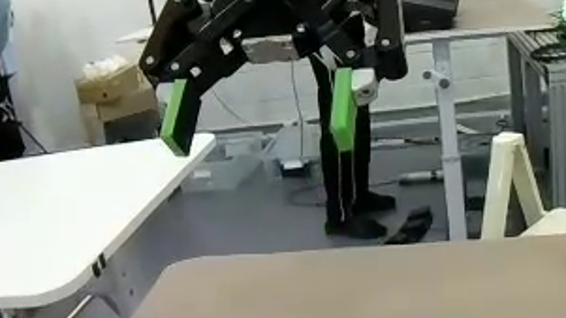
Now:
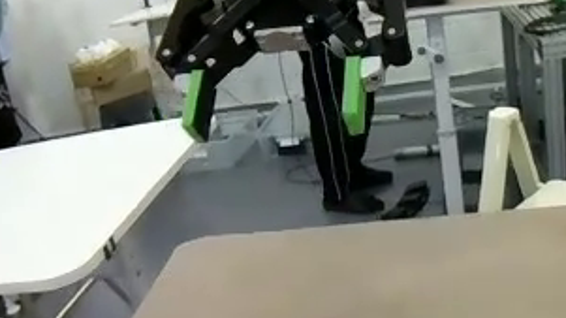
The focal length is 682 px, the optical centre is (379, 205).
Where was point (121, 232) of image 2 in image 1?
[113, 248]
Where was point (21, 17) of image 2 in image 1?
[28, 31]
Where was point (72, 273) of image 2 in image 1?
[64, 288]
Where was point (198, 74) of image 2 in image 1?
[181, 83]
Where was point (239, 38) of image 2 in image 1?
[227, 47]
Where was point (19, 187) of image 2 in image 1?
[14, 199]
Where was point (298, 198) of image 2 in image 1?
[300, 221]
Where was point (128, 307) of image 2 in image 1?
out of view
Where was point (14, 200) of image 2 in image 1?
[8, 212]
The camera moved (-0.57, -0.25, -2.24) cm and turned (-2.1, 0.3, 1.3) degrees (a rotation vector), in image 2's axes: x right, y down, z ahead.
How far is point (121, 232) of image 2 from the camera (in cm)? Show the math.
Match in image 1: (113, 248)
Lens distortion: too large to triangulate
Depth ≈ 84.9 cm
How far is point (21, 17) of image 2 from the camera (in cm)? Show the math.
Match in image 1: (28, 31)
Lens distortion: too large to triangulate
Depth ≈ 394.1 cm
